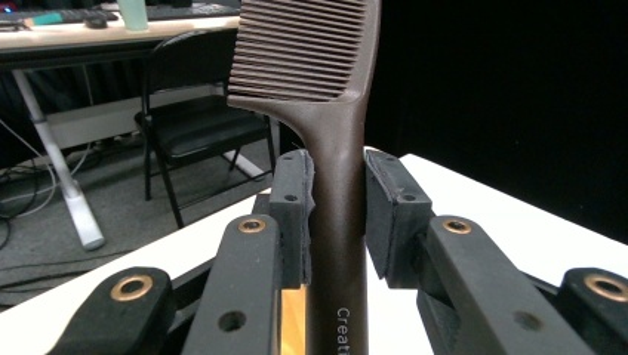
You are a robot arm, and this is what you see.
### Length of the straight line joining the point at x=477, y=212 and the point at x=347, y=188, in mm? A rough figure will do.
415 millimeters.

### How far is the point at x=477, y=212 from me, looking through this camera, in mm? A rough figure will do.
450 millimeters.

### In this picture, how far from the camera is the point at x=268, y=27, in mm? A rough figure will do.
106 millimeters.

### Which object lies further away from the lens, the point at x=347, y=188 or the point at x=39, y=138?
The point at x=39, y=138.

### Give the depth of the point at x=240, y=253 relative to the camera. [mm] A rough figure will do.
65 millimeters.

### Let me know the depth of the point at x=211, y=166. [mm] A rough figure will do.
1706 millimeters.

